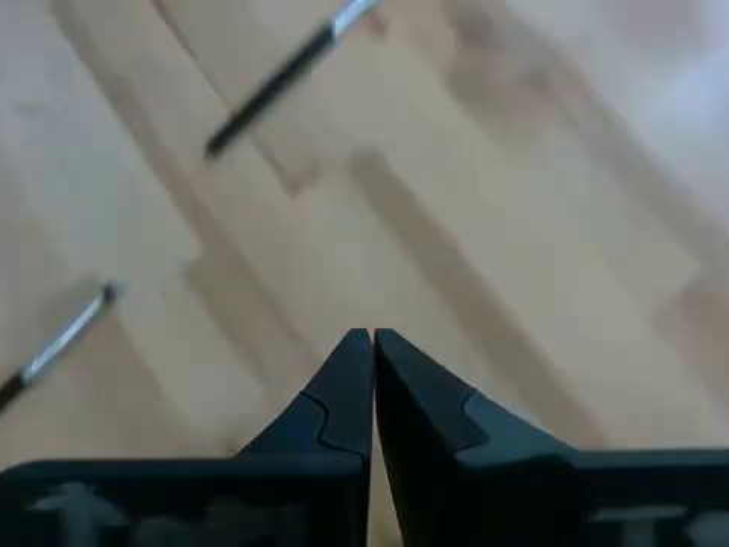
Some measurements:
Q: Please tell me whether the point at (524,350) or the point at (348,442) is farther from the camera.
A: the point at (524,350)
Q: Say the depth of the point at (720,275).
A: 21.5 cm
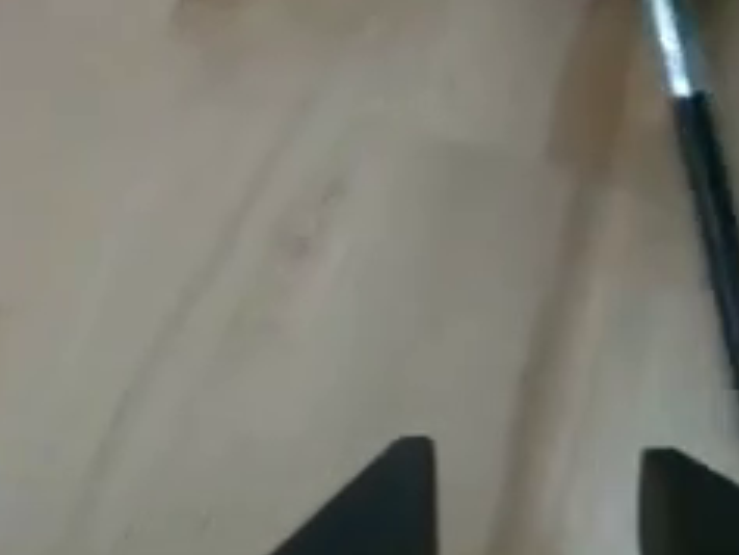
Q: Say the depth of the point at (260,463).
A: 14.6 cm
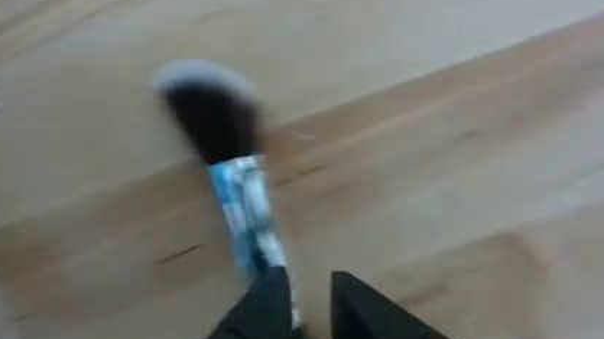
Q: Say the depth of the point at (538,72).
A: 13.0 cm
